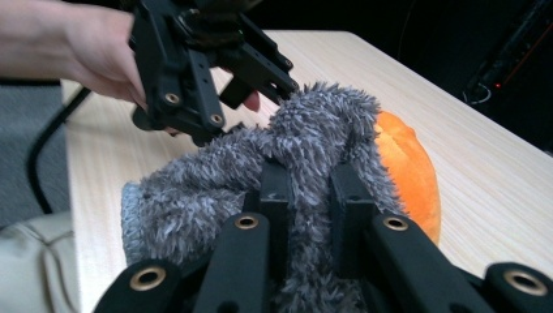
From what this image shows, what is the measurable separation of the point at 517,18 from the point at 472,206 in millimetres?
1627

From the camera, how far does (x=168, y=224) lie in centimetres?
8.3

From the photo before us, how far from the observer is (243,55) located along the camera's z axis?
0.613 feet

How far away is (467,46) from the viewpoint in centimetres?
137.7

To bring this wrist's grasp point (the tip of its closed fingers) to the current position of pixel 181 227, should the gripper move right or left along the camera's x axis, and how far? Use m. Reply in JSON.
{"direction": "left", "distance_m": 0.036}

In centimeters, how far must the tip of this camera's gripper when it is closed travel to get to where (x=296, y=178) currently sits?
2.9

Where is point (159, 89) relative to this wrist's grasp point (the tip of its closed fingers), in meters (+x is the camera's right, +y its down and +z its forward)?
(-0.066, -0.042, 0.026)

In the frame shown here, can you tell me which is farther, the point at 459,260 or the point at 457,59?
the point at 457,59

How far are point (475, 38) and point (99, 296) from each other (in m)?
1.715

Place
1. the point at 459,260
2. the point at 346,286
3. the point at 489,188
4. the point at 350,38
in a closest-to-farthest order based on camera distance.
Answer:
the point at 346,286, the point at 459,260, the point at 489,188, the point at 350,38

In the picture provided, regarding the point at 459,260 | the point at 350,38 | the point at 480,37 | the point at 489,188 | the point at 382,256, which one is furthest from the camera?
the point at 480,37

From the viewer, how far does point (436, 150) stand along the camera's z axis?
0.378 metres

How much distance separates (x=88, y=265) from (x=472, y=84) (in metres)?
1.877

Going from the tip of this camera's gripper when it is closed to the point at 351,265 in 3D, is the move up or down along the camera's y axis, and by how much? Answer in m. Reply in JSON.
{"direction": "down", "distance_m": 0.021}

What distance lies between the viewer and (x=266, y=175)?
0.269ft

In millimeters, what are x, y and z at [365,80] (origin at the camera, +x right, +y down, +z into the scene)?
(162, -139, 507)

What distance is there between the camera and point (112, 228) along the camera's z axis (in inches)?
8.45

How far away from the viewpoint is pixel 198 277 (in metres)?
0.066

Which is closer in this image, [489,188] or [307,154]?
[307,154]

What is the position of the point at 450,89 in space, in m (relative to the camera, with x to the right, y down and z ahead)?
(0.941, -0.366, 1.510)

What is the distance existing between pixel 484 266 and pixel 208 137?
270 millimetres

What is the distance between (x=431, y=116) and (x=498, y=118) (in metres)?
1.615

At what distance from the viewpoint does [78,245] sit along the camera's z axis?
0.201 meters

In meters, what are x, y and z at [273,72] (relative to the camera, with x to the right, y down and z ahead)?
(-0.001, -0.058, 0.194)

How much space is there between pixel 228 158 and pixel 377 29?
4.900 feet

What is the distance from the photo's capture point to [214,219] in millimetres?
83

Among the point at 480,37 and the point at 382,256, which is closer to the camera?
the point at 382,256
